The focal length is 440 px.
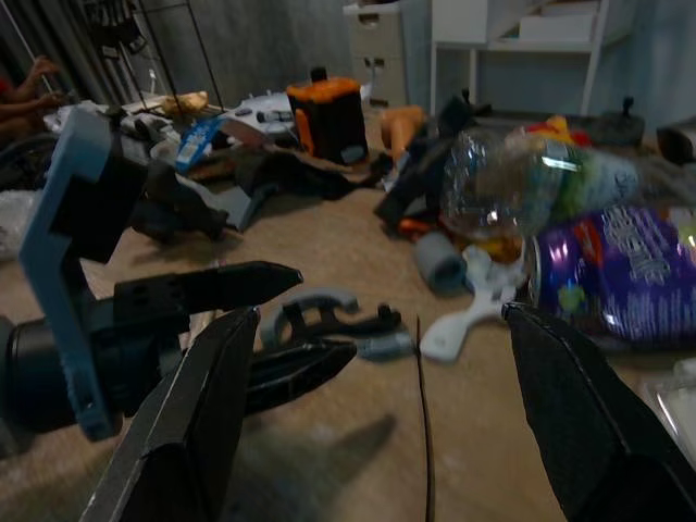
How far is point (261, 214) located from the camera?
46.0 centimetres

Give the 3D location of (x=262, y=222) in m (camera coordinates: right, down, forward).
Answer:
(-0.087, -0.031, 0.446)

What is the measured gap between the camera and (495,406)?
23.6 centimetres

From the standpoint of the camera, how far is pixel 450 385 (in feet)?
0.82

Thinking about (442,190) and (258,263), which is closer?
(258,263)

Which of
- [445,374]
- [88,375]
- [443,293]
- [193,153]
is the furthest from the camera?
[193,153]

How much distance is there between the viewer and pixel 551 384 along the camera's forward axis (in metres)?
0.08

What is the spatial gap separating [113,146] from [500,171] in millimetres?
212

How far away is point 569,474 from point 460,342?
19.1 centimetres

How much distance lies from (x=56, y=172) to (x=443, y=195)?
224 mm

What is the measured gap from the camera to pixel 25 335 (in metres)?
0.18

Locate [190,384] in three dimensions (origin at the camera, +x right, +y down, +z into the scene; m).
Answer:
(-0.027, 0.023, 0.075)

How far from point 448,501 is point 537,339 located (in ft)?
0.47

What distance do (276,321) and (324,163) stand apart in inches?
9.34

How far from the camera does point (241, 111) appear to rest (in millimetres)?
780

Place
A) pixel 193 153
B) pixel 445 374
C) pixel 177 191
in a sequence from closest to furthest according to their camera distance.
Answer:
pixel 445 374 → pixel 177 191 → pixel 193 153

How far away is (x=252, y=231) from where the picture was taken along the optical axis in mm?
434

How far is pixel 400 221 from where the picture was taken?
1.203 feet

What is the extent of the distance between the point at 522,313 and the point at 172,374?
0.07 meters

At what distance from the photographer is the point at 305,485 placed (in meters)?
0.21

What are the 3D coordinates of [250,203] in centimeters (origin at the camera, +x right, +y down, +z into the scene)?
(-9.9, -5.0, 44.7)

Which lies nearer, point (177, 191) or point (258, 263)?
point (258, 263)

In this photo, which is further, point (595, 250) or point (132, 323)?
point (595, 250)
